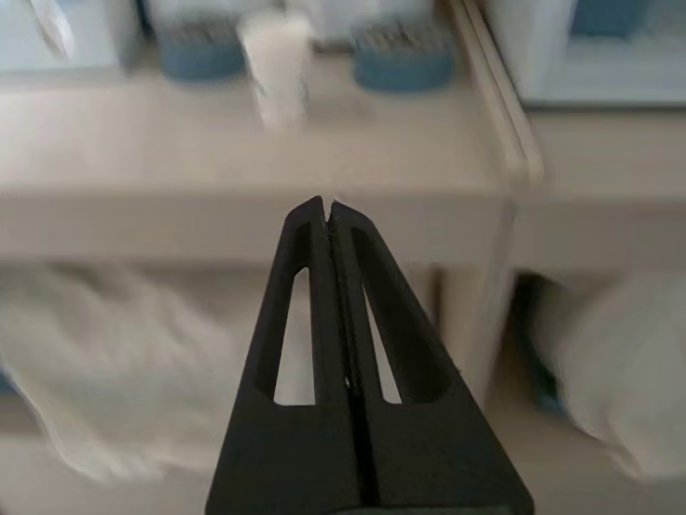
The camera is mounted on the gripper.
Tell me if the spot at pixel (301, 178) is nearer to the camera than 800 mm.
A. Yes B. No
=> A.
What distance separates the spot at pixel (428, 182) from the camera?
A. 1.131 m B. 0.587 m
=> B.
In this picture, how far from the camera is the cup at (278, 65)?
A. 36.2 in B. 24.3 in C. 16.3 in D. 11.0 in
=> B.
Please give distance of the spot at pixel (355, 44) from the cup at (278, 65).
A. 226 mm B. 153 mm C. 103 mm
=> B.
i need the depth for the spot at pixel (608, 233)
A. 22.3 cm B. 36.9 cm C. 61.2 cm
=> C.
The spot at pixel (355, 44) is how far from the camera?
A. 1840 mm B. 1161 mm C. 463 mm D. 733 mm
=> D.
